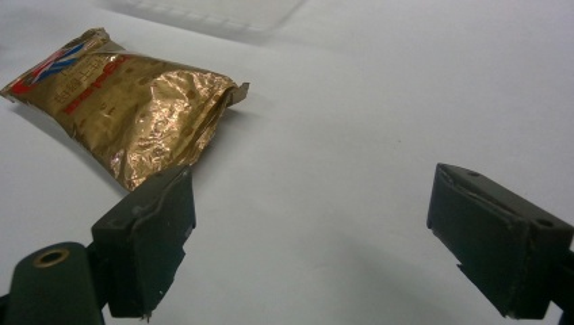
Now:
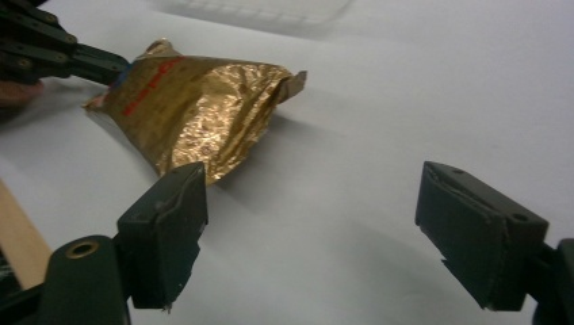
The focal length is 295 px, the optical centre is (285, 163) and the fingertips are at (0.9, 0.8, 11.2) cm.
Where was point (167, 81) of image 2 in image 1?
[113, 82]
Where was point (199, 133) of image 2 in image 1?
[151, 135]
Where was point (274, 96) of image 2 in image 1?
[220, 103]
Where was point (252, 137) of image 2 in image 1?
[201, 140]
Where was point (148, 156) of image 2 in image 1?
[100, 157]
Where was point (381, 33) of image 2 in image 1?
[315, 42]
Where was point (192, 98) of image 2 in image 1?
[143, 101]
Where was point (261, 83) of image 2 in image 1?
[209, 90]
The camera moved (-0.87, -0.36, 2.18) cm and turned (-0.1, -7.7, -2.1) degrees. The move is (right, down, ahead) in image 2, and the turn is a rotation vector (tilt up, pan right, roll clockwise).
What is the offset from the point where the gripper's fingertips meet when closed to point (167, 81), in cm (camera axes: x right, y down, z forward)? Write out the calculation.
Match in image 1: (113, 82)
Lens distortion: small
With the camera's turn undone = (113, 82) rotated by (0.1, 7.7, 2.1) degrees = (165, 81)
Parallax in x = 165 − 167 = -2 px, too small to triangulate
Depth ≈ 18.1 cm
Right of the camera = (x − centre x) × depth ÷ focal length = (167 − 285) × 18.1 ÷ 295 = -7.2 cm
Down from the camera = (y − centre y) × depth ÷ focal length = (81 − 163) × 18.1 ÷ 295 = -5.0 cm
From the fingertips = (right, down, depth) − fingertips = (-7.2, -5.0, 18.1) − (0.9, 0.8, 11.2) = (-8.1, -5.8, 6.9) cm
Would closing now pinch that exact spot? no
